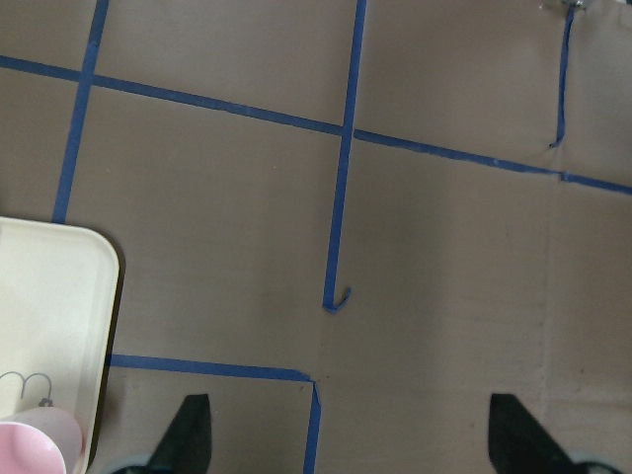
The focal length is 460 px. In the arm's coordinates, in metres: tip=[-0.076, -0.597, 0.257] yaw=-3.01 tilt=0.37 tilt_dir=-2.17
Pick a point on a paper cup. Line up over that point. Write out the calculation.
Paper cup: pixel (51, 436)
Where the gripper would land: (262, 348)
Gap right in the image ≈ -0.149 m
Gap up in the image ≈ -0.048 m
Image right, in the arm's axes = (cos(yaw), sin(yaw)) = (cos(-3.01), sin(-3.01)) = (-0.991, -0.131)
Image up, in the arm's axes = (-sin(yaw), cos(yaw)) = (0.131, -0.991)
Move = gap right × image right + gap up × image up = -0.149 × (-0.991, -0.131) + (-0.048) × (0.131, -0.991) = (0.141, 0.067) m
New position = tip + move = (-0.076, -0.597) + (0.141, 0.067) = (0.065, -0.530) m
Distance to move = √(0.141² + 0.067²) = 0.156 m
Lined up already (within 0.02 m)? 0.156 ≥ 0.02, so no
